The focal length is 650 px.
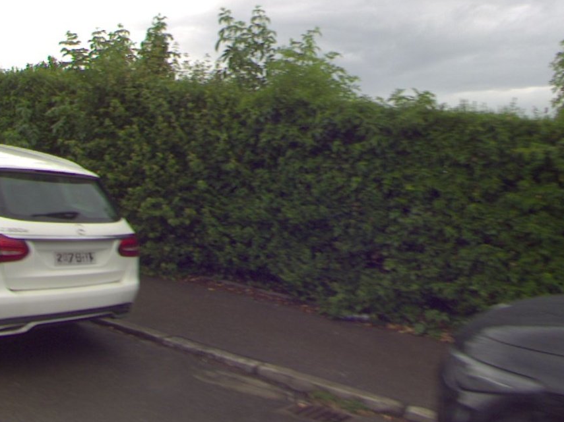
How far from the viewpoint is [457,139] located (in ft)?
21.3

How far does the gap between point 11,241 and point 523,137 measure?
4574mm

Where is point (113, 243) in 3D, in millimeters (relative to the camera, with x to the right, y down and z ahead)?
(-1278, 234, 4975)

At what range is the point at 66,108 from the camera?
28.3 feet

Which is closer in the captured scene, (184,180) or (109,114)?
(184,180)

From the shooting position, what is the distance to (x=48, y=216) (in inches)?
176

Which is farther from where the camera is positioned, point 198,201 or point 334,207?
point 198,201

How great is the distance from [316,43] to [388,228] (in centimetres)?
302

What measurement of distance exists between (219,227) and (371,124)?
88.4 inches

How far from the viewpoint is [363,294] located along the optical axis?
6784 millimetres

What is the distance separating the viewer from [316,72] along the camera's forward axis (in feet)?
26.1

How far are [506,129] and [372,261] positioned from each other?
6.78 feet

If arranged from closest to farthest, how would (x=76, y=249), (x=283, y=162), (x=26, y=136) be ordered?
(x=76, y=249)
(x=283, y=162)
(x=26, y=136)

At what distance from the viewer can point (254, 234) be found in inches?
298

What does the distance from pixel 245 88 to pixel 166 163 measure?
133 centimetres

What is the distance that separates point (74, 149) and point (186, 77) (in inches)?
70.4

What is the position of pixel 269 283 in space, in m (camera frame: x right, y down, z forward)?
(-0.15, 0.83, 7.79)

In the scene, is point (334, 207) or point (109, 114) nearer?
point (334, 207)

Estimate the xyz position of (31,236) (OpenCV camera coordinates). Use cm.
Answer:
(-164, 16, 432)

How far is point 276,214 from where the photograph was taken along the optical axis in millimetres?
7495

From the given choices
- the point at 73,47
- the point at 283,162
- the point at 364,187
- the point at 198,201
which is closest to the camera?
the point at 364,187

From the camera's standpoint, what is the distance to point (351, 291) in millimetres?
7009

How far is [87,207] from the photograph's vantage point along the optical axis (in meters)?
4.77
